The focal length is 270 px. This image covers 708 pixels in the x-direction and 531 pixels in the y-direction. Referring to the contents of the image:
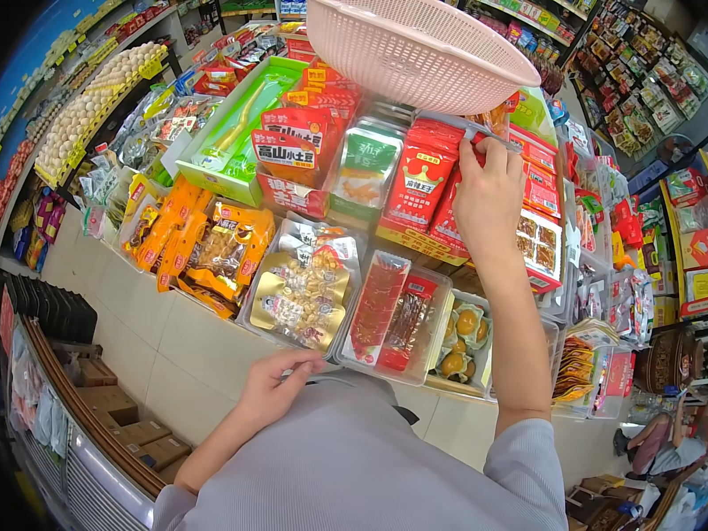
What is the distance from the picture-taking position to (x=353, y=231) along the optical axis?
1.361 ft

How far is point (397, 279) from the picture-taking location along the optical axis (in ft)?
1.387

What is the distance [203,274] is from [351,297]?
270mm

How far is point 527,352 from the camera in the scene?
24.8cm

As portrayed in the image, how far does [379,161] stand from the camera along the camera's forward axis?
32.3cm

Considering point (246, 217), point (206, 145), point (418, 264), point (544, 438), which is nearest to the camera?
point (544, 438)

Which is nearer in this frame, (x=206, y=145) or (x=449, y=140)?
(x=449, y=140)

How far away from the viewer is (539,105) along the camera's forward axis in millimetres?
338

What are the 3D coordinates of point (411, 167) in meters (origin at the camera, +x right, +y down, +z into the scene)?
(0.069, -0.119, 0.310)

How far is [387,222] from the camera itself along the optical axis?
35.4cm

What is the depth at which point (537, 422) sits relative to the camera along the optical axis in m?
0.227

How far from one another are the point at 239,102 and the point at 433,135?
1.132ft

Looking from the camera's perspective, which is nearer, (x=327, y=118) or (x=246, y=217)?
(x=327, y=118)

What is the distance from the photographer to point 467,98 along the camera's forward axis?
262 millimetres

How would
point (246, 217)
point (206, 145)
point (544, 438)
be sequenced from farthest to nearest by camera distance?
point (246, 217)
point (206, 145)
point (544, 438)

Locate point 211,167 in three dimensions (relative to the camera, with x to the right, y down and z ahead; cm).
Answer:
(-21.9, -14.8, 35.4)

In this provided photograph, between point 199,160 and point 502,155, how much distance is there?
42.3 centimetres

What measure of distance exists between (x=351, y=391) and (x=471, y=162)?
1.239ft

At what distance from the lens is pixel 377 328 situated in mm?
438

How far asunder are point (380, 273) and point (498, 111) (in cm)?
33.1

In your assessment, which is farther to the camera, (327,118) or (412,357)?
(412,357)

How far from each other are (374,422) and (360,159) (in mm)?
339

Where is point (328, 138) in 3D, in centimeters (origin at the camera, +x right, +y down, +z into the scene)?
(-3.4, -16.2, 32.0)
